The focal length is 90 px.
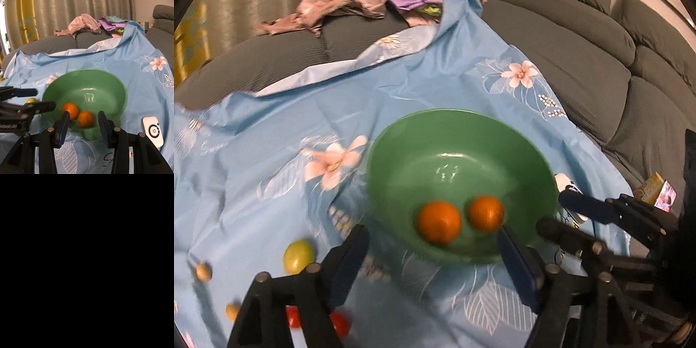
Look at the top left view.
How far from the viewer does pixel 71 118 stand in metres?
0.207

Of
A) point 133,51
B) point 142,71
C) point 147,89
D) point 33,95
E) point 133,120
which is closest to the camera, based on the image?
point 33,95

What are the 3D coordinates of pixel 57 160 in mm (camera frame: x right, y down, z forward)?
(-64, 163, 132)

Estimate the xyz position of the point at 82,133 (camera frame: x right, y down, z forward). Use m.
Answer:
(-0.007, 0.072, 0.122)

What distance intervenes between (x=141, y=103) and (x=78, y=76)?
0.785 feet

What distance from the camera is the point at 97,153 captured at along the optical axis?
141mm

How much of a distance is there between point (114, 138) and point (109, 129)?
1.2 cm

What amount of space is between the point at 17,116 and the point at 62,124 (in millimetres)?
53

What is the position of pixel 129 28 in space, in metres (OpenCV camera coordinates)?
(0.300, -0.414, 0.446)

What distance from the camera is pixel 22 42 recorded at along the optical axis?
794 mm

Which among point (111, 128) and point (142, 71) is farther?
point (142, 71)

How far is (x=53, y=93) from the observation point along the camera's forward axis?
23.8 centimetres

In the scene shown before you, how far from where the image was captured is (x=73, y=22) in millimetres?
529

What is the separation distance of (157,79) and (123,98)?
1.052ft

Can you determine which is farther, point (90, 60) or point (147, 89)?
point (90, 60)

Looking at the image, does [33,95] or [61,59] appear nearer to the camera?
[33,95]

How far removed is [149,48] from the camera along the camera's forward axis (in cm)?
43.1

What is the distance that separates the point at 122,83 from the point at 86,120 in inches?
4.96

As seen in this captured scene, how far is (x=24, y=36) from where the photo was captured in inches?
28.45

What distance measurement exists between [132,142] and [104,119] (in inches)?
1.66

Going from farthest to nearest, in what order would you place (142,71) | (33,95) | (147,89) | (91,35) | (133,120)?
1. (91,35)
2. (142,71)
3. (147,89)
4. (133,120)
5. (33,95)

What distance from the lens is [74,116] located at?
210 millimetres

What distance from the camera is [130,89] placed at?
0.306 meters
